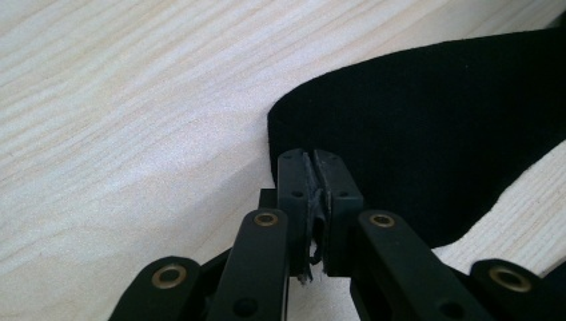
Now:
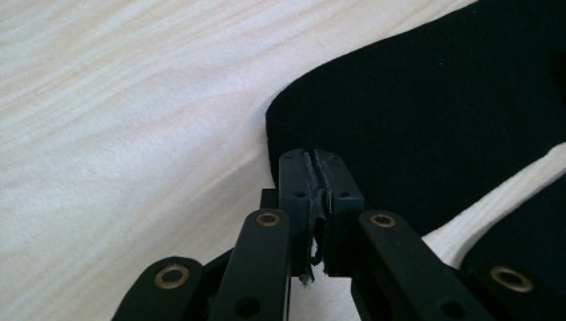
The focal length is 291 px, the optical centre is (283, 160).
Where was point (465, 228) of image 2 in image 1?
hidden
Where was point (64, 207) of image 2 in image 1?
[106, 256]
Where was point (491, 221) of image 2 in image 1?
[546, 269]
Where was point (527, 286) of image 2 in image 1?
on the gripper
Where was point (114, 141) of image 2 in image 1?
[152, 188]
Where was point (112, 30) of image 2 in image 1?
[150, 78]
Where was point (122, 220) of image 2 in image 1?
hidden
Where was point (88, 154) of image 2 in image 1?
[128, 202]
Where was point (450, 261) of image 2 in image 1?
hidden
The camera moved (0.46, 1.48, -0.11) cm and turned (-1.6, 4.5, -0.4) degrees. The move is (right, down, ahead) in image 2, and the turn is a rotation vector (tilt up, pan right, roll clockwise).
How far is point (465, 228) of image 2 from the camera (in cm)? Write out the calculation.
Match in image 1: hidden, so can't triangulate
Depth by eye ≈ 12.2 cm
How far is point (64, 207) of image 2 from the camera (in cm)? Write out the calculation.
Match in image 1: (106, 256)
Lens distortion: small
Corrected for the turn = (106, 256) rotated by (1.6, -4.5, 0.4) degrees = (74, 251)
Disparity in y = 251 - 207 = 44 px
Pixels from centre = 251 - 160 = 91 px
Depth = (focal length * move down - pixels from centre * move ahead) / disparity = (291 * 1.48 - 91 * (-0.11)) / 44 = (430.68 - (-10.01)) / 44 = 440.69 / 44 = 10.0 cm
